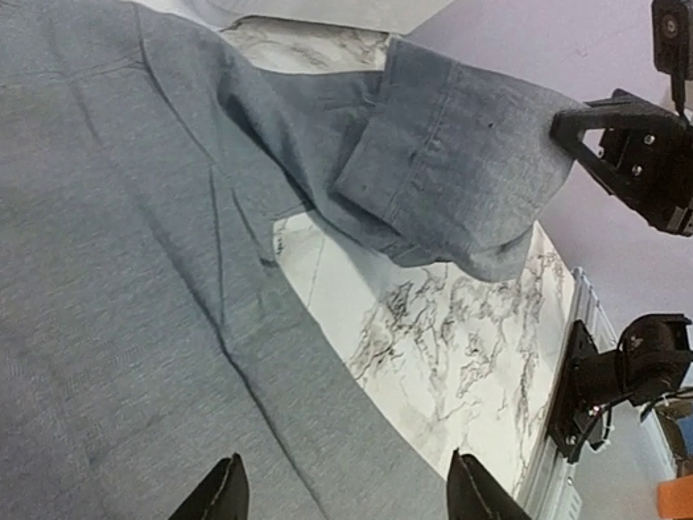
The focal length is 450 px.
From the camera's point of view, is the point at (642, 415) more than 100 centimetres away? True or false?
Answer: false
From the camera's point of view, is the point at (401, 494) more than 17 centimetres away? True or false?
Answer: true
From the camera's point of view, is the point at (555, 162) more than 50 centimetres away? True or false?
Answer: false
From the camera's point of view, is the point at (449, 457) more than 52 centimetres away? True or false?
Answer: false
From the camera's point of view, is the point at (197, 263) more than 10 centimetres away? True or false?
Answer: true
